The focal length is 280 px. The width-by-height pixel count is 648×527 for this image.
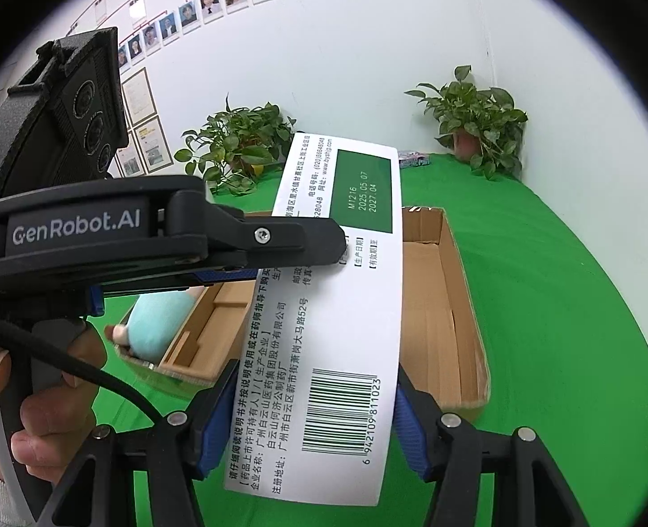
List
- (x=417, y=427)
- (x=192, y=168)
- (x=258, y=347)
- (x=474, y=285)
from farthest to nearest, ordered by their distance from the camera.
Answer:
1. (x=192, y=168)
2. (x=474, y=285)
3. (x=258, y=347)
4. (x=417, y=427)

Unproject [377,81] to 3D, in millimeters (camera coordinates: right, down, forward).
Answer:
(237, -801, 1010)

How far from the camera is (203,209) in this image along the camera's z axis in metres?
0.067

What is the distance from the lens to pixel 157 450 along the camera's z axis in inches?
2.12

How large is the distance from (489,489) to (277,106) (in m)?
1.389

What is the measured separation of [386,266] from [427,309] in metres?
0.269

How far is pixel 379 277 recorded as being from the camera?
4.61 inches

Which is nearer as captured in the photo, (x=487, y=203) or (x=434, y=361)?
(x=434, y=361)

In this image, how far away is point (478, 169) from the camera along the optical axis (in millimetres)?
883

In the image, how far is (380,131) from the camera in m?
1.151

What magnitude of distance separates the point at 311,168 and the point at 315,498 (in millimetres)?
151

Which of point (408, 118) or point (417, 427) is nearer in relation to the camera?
point (417, 427)

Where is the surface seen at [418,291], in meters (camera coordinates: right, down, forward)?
(0.138, 0.038, 0.390)

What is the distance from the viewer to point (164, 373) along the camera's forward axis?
23.7 centimetres

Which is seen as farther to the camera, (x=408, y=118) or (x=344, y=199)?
(x=408, y=118)

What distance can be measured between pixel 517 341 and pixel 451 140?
108.1cm

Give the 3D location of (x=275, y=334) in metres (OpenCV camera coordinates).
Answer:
(-0.019, 0.027, 0.104)

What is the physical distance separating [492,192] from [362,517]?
85.1 centimetres

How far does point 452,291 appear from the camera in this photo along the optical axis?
1.138 feet

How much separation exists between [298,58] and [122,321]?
1225mm

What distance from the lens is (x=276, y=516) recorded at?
17.0cm

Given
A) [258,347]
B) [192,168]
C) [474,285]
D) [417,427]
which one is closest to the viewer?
[417,427]

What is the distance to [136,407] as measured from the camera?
0.913 ft
